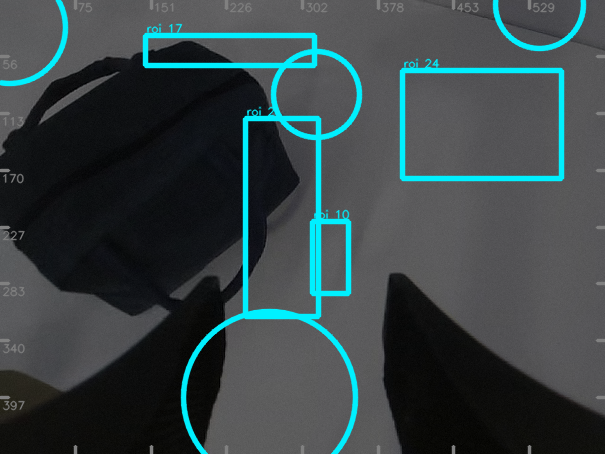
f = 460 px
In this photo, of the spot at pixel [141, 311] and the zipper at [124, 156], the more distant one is the spot at pixel [141, 311].
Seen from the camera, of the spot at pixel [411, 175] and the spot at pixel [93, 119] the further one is the spot at pixel [411, 175].
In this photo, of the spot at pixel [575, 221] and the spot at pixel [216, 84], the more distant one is the spot at pixel [575, 221].
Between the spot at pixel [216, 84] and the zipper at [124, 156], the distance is 92 millimeters.
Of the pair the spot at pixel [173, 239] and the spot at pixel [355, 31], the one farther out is the spot at pixel [355, 31].
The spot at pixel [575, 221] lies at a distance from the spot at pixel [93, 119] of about 469 millimeters.
